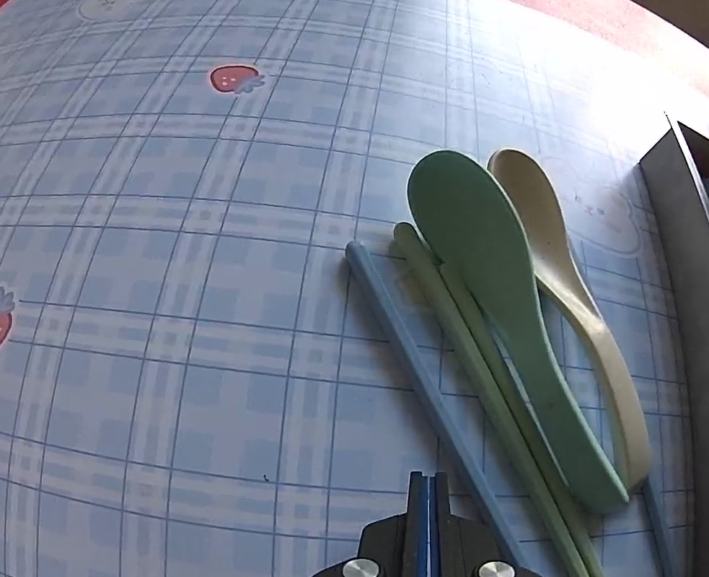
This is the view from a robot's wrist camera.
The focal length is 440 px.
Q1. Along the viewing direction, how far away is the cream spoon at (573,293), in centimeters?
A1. 15.5 cm

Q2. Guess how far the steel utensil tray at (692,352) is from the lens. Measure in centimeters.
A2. 16.0 cm

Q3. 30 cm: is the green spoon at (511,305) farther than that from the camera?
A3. no

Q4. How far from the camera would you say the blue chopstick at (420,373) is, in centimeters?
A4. 14.3 cm

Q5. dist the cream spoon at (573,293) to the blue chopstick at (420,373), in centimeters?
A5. 6.8 cm

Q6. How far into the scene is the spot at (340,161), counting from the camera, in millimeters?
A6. 185 mm

